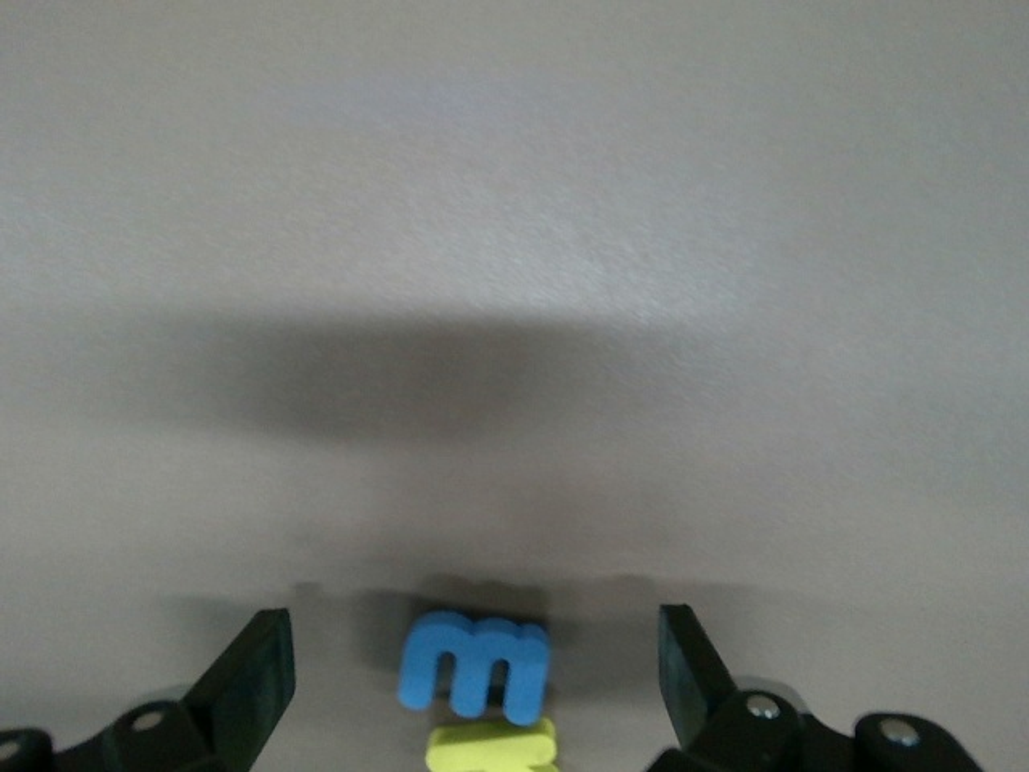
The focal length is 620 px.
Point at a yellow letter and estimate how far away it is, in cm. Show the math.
Position in the image: (492, 748)
Endpoints: (428, 744), (557, 744)
Apparent size = 557 - 428 = 129 px
Real size ≈ 3.3 cm
Depth = focal length * real size / apparent size = 620 * 3.3 / 129 = 15.9 cm
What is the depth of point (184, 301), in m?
0.15
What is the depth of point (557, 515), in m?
0.16
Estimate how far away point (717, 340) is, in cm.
15.6
